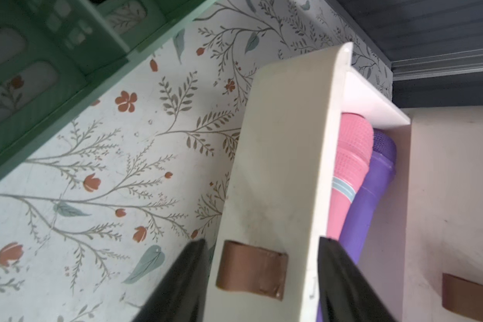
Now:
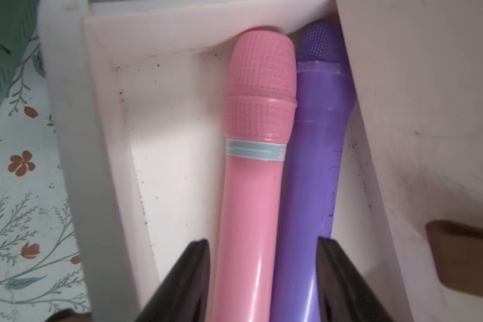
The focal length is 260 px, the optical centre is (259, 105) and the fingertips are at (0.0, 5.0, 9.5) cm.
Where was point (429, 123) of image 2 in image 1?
[456, 217]
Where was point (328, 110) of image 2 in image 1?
[376, 186]
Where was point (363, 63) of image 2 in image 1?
[420, 171]
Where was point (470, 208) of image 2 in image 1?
[468, 270]
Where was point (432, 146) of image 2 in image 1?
[454, 230]
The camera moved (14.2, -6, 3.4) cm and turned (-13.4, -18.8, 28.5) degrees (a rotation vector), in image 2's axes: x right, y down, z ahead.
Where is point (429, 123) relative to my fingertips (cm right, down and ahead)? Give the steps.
Match in image 1: (456, 217)
Lens distortion: small
Without the rotation = (456, 217) rotated by (13.4, 18.8, -28.5) degrees = (661, 12)
Disparity in x = 661 − 429 = 232 px
Pixels from centre = 661 − 259 = 402 px
Depth = (focal length × move right − pixels from centre × move ahead) / disparity = (260 × 14.2 − 402 × 3.4) / 232 = (3692 − 1366.8) / 232 = 2325.2 / 232 = 10.0 cm
Right of the camera = (x − centre x) × depth / focal length = (429 − 259) × 10.0 / 260 = 6.5 cm
Down from the camera = (y − centre y) × depth / focal length = (123 − 105) × 10.0 / 260 = 0.7 cm
Offset = (right, down, depth) − fingertips = (6.5, 0.7, 10.0) − (0.0, 5.0, 9.5) = (6.5, -4.3, 0.5) cm
Would the fingertips close on that exact spot? no
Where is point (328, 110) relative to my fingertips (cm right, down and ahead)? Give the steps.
Match in image 1: (376, 186)
Lens distortion: small
Without the rotation = (376, 186) rotated by (13.4, 18.8, -28.5) degrees = (512, 33)
Disparity in x = 512 − 328 = 184 px
Pixels from centre = 512 − 259 = 253 px
Depth = (focal length × move right − pixels from centre × move ahead) / disparity = (260 × 14.2 − 253 × 3.4) / 184 = (3692 − 860.2) / 184 = 2831.8 / 184 = 15.4 cm
Right of the camera = (x − centre x) × depth / focal length = (328 − 259) × 15.4 / 260 = 4.1 cm
Down from the camera = (y − centre y) × depth / focal length = (110 − 105) × 15.4 / 260 = 0.3 cm
Offset = (right, down, depth) − fingertips = (4.1, 0.3, 15.4) − (0.0, 5.0, 9.5) = (4.1, -4.7, 5.9) cm
Would the fingertips close on that exact spot? no
